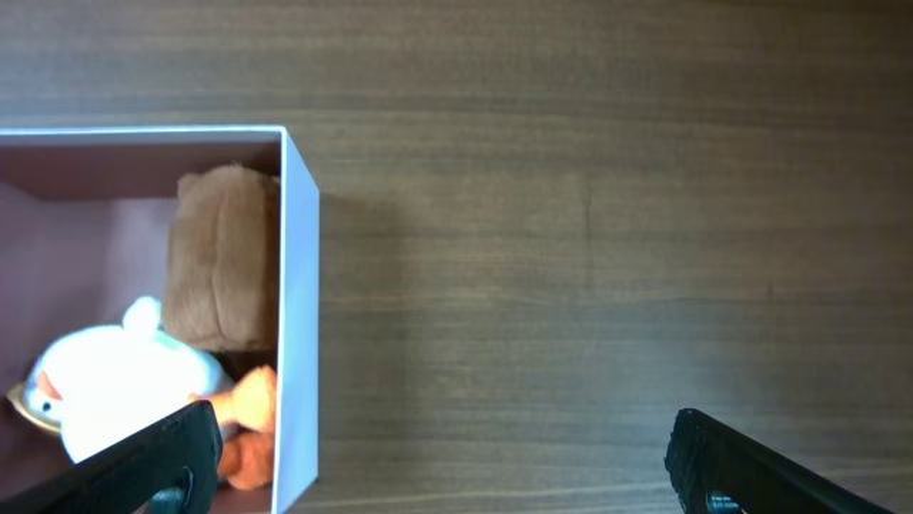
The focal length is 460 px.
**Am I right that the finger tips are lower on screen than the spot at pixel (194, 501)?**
no

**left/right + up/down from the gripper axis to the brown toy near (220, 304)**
left 12.1 cm and down 5.1 cm

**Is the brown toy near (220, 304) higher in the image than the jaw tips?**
yes

